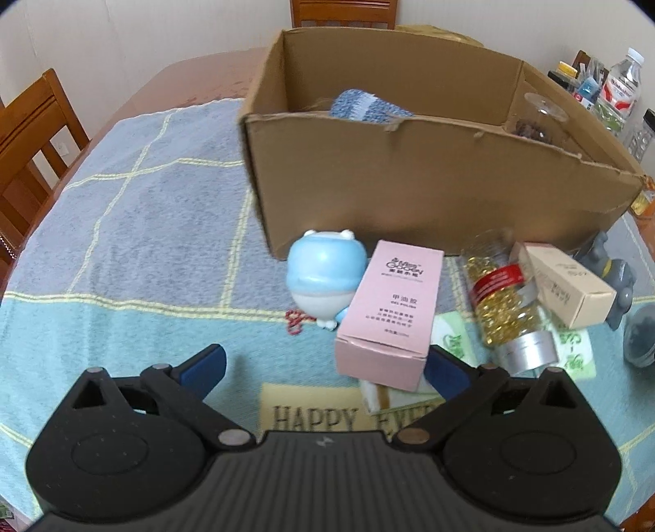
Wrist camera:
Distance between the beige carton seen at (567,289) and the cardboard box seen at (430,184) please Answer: 10.2 cm
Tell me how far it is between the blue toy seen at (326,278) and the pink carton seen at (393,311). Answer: 4.0 cm
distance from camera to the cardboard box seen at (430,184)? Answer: 14.2 cm
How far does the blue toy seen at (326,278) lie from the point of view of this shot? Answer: 15.4 cm
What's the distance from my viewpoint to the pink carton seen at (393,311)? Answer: 13.1 cm
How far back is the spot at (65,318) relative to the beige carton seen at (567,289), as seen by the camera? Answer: 3.7 cm
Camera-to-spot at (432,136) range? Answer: 11.6 cm
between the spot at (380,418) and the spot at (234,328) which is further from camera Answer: the spot at (234,328)
